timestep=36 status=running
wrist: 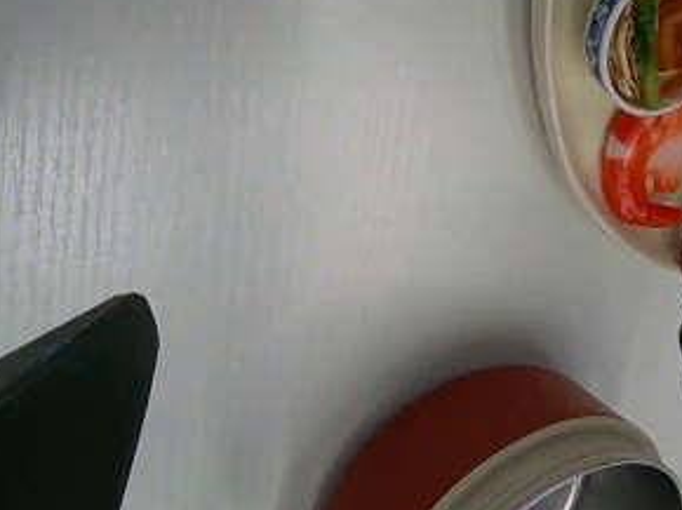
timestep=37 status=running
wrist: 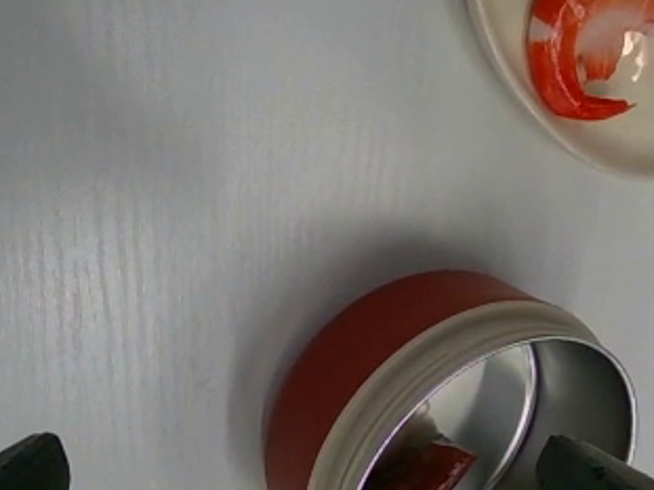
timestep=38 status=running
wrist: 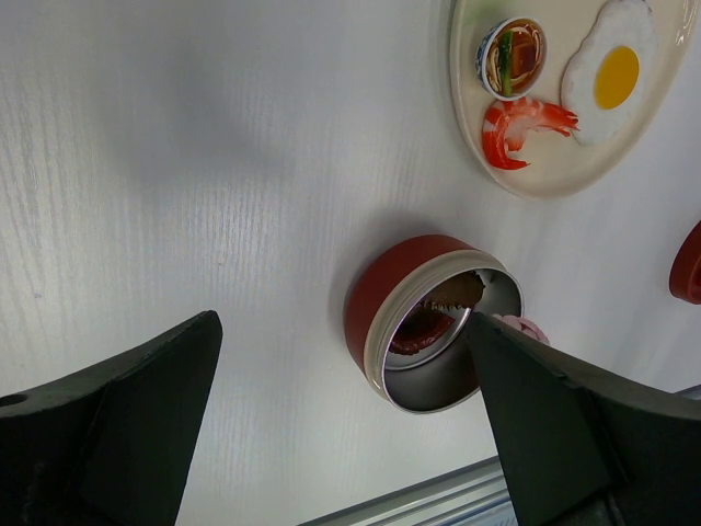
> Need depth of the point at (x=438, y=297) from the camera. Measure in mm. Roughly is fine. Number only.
282
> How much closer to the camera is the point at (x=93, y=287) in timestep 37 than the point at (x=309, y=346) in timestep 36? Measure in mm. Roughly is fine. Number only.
37
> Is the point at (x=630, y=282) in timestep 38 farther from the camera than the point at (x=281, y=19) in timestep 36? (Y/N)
Y
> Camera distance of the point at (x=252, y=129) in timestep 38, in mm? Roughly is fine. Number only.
214
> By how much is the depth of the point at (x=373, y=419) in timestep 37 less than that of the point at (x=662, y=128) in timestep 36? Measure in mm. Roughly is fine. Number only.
44
